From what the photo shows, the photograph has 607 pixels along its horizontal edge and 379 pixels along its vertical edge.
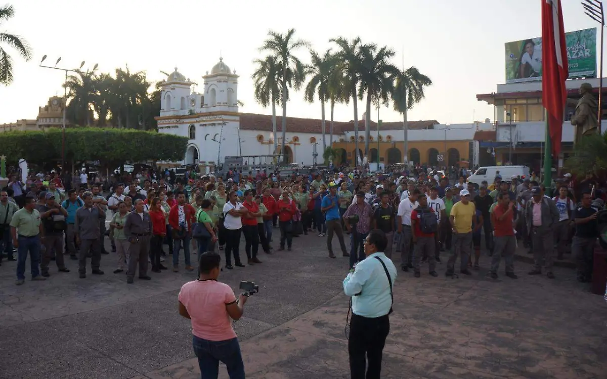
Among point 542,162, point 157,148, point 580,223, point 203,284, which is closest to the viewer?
point 203,284

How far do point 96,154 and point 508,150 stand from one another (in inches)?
1245

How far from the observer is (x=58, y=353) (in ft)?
19.9

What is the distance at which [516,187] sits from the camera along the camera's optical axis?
48.2 ft

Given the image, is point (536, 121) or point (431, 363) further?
point (536, 121)

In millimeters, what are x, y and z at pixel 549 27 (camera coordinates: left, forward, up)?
(-5764, 12156, 3791)

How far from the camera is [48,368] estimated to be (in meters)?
5.66

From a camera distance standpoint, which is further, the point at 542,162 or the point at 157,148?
the point at 157,148

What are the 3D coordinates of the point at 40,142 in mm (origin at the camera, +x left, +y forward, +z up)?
(20798, 41000, 3716)

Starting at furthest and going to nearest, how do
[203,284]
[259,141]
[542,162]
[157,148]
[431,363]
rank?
[259,141] → [157,148] → [542,162] → [431,363] → [203,284]

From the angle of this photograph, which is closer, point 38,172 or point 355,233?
point 355,233

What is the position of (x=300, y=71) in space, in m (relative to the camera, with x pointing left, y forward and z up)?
(0.24, 45.09, 10.24)

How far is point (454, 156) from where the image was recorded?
199ft

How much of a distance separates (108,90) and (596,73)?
49239 mm

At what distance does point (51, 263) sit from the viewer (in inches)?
444

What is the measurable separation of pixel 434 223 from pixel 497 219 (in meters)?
1.16

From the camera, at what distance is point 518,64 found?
40875 mm

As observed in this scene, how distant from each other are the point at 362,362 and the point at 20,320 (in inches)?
207

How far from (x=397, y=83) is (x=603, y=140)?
34014mm

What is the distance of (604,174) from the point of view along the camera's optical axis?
11.4 m

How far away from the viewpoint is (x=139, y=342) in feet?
21.2

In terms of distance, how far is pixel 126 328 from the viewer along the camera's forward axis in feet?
23.0

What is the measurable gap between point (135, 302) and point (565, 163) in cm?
1076
